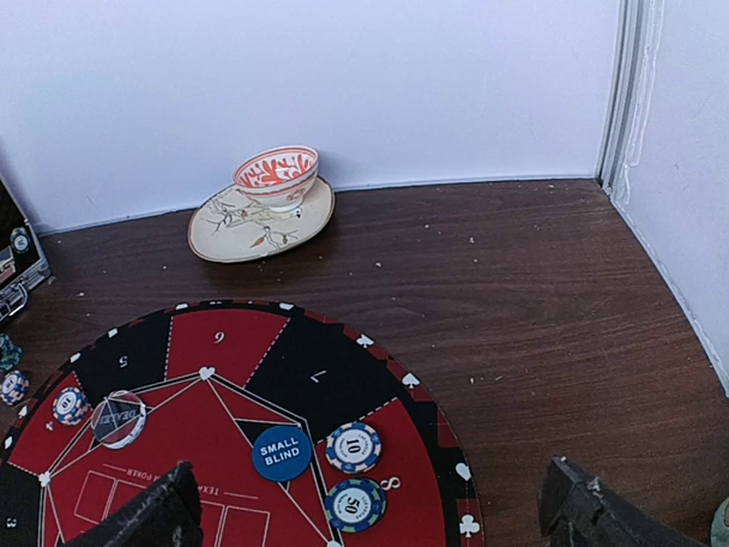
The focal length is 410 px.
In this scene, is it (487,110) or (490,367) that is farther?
(487,110)

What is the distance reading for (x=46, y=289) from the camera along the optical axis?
495mm

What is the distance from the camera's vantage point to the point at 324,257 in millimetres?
468

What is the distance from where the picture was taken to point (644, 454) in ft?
0.814

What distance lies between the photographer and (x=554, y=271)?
40.8 centimetres

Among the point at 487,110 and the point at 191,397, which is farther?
the point at 487,110

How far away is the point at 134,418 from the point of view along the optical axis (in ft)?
1.047

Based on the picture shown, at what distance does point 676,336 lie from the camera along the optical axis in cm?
32.0

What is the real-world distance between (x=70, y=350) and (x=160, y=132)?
13.11 inches

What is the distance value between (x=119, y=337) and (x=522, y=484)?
42.9 cm

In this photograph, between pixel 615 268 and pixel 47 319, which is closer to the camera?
pixel 615 268

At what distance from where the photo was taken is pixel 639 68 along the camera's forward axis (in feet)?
1.373

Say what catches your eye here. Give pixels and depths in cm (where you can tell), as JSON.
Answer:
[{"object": "cream plate", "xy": [217, 230], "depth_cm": 51.6}, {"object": "dealer disc", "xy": [119, 419], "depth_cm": 31.7}, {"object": "blue small-blind disc", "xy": [281, 452], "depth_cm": 29.1}, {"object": "red-patterned bowl", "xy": [276, 176]}]

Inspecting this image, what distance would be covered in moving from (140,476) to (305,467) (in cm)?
14.8

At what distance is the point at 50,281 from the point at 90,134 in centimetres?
23.9

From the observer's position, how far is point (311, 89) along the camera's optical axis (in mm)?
496

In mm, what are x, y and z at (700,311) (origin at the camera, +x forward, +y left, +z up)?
(374, -406, -45)

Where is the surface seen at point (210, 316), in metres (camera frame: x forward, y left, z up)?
(0.414, 0.165, -0.046)
